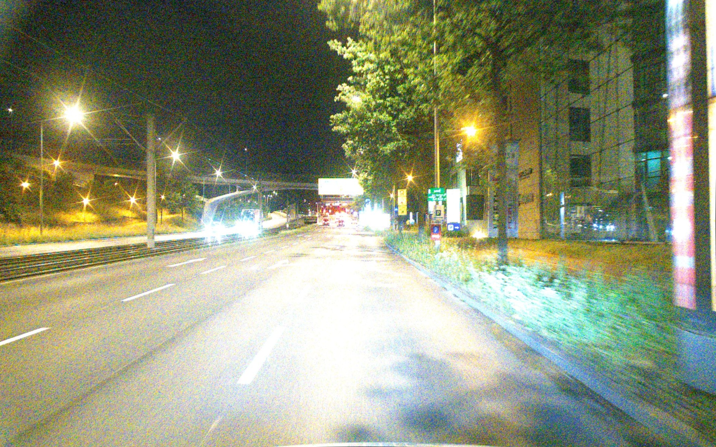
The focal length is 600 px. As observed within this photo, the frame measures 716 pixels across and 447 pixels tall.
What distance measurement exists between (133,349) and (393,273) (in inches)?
474

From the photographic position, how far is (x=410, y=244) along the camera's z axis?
3118cm

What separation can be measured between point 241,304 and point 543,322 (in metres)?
5.53

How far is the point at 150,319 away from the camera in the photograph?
9370 millimetres

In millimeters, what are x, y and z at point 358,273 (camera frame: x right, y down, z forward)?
(-149, 1574, 18390)

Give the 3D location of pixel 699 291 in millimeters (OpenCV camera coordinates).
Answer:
(2903, 590, 5216)

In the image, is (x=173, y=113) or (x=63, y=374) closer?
(x=63, y=374)

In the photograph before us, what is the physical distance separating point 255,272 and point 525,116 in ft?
114

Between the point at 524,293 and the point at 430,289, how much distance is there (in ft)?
16.6

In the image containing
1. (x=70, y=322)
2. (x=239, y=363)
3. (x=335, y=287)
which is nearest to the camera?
(x=239, y=363)

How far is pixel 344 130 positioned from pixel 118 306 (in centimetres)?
1890

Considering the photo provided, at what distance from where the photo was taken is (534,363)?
6647mm

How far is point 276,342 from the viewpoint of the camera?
7.79m

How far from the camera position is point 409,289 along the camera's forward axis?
14.3m

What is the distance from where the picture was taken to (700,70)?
5.16m

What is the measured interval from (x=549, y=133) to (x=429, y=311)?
37.1m

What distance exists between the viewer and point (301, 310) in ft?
34.9

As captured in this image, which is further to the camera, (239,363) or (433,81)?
(433,81)

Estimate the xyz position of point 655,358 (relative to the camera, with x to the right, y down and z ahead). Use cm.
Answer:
(307, 140, 633)

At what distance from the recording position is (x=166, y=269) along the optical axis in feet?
60.6

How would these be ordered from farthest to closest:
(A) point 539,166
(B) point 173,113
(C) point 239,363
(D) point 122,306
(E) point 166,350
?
1. (A) point 539,166
2. (B) point 173,113
3. (D) point 122,306
4. (E) point 166,350
5. (C) point 239,363

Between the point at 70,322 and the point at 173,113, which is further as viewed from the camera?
the point at 173,113

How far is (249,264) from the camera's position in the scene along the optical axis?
21.6 metres
